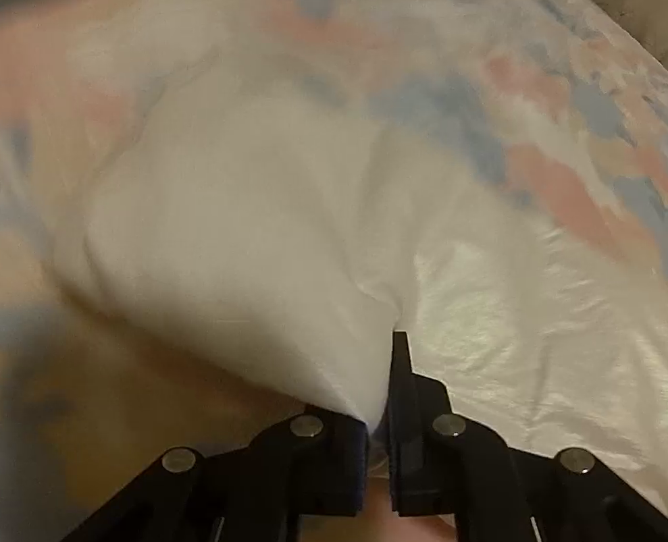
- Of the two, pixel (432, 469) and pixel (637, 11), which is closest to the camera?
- pixel (432, 469)
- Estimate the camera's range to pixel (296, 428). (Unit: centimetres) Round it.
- 9cm
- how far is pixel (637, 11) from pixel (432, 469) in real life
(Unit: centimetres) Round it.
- 153cm
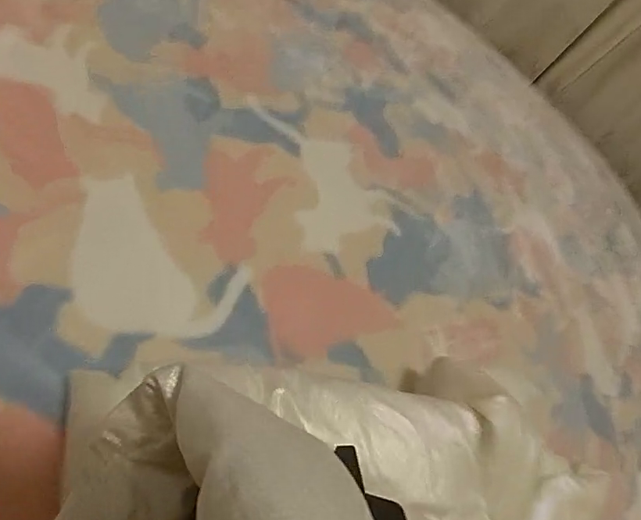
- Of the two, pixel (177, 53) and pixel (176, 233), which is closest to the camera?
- pixel (176, 233)
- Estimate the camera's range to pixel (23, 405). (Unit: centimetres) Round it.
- 22cm
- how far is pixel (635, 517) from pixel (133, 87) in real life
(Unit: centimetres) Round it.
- 82cm
